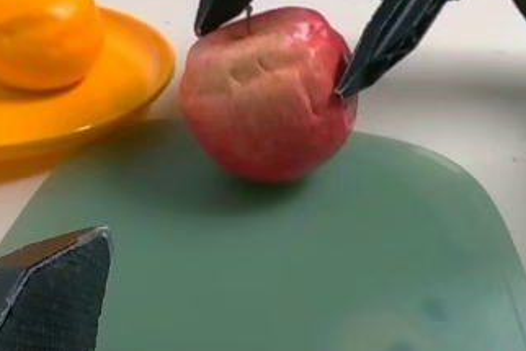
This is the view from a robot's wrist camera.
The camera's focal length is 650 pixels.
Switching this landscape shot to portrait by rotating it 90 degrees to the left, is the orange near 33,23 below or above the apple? Below.
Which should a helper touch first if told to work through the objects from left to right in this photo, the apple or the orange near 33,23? The orange.
